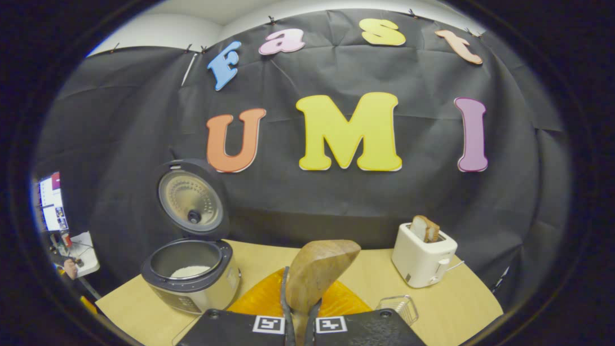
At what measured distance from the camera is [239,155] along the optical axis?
0.744 m

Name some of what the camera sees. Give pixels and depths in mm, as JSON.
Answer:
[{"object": "wooden spoon", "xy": [317, 271], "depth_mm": 80}, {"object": "white toaster", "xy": [423, 254], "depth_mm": 368}]

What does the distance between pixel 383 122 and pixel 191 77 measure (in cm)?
103.1

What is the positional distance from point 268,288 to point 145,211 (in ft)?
3.368

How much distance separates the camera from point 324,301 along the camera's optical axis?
8.4 cm

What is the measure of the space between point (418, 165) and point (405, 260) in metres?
0.356

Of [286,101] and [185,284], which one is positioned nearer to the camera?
[185,284]

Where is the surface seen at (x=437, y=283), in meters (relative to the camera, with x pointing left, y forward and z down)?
(-0.415, 0.368, 0.355)

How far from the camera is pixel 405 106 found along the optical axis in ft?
1.842

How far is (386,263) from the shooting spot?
53.4cm

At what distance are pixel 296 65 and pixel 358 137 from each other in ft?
1.412

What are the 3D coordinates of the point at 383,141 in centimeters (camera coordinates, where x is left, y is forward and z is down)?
(-25.5, 59.2, -12.8)

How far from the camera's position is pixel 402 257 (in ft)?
1.572

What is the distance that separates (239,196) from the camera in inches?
28.87

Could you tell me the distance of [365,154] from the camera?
611mm

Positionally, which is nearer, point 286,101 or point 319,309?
point 319,309

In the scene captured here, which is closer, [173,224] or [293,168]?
[173,224]

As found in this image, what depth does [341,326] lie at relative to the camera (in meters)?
0.054
